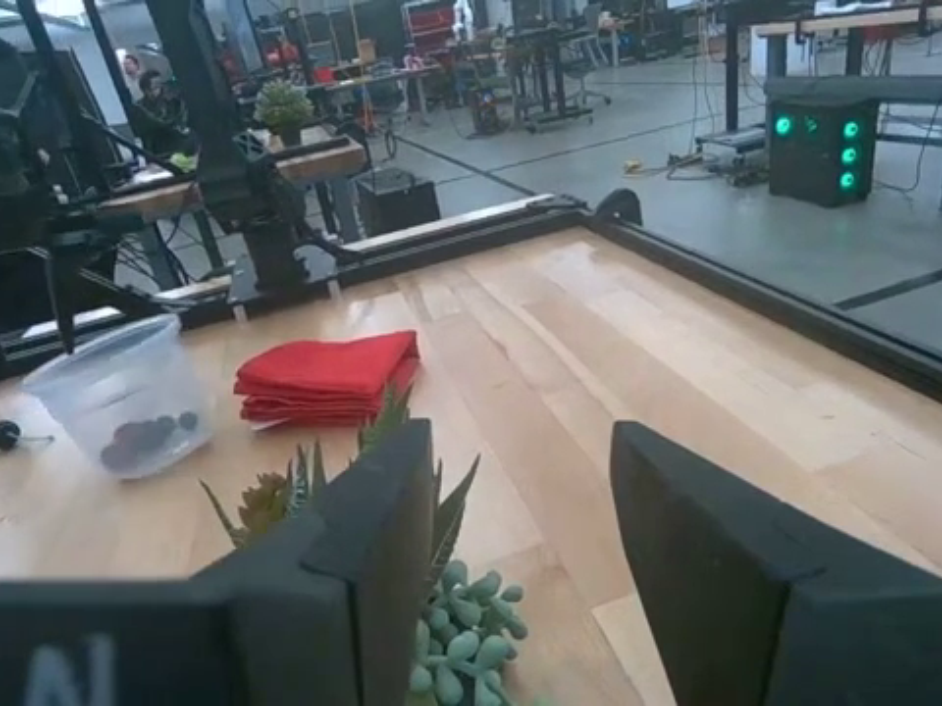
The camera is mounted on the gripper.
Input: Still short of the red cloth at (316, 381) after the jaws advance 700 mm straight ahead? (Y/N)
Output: N.
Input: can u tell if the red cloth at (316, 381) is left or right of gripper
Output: left
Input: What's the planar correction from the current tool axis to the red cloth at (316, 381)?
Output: 126 mm to the left / 133 mm down.
